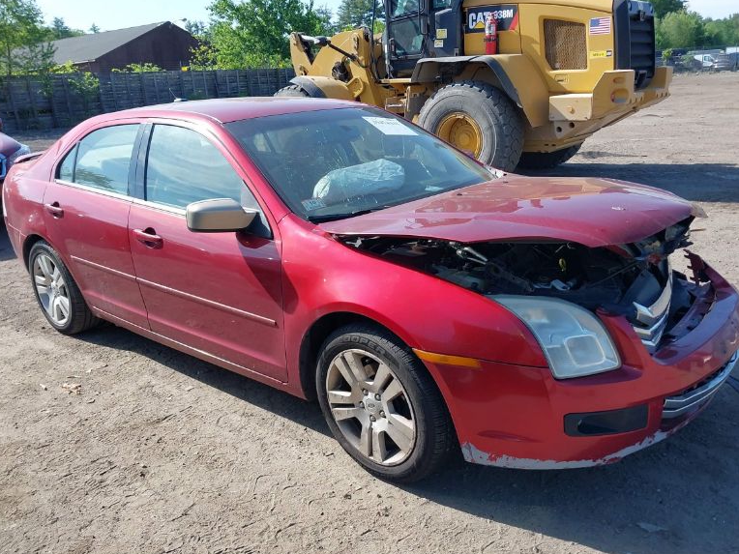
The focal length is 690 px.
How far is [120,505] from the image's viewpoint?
3.15 metres

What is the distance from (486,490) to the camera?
10.0ft

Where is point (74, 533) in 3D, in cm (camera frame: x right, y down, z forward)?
(-125, 109, 298)

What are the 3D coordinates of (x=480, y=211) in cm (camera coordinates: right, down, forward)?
(49, -29, 306)

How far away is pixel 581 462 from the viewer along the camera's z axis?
2.70m

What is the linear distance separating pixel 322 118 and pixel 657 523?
2.76m

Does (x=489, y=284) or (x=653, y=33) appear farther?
(x=653, y=33)

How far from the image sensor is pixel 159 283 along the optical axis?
156 inches

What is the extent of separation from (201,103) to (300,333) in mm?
1840

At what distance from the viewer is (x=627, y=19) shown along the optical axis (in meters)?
8.38

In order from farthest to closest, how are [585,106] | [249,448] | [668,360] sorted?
[585,106], [249,448], [668,360]

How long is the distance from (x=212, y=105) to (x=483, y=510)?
2.79 m

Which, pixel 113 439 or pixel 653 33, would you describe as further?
pixel 653 33

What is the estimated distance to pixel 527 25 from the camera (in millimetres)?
8960

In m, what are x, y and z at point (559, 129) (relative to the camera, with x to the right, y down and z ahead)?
(2.45, -1.91, 8.86)

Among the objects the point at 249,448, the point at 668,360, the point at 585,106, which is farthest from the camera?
the point at 585,106

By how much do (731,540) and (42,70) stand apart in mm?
30625

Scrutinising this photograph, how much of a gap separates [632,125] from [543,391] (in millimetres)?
16841

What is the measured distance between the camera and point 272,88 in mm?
35604

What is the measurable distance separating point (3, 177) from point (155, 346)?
16.1 ft

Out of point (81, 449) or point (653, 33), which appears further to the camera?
point (653, 33)

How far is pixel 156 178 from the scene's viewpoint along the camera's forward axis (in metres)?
4.03

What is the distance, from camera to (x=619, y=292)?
3.07 m
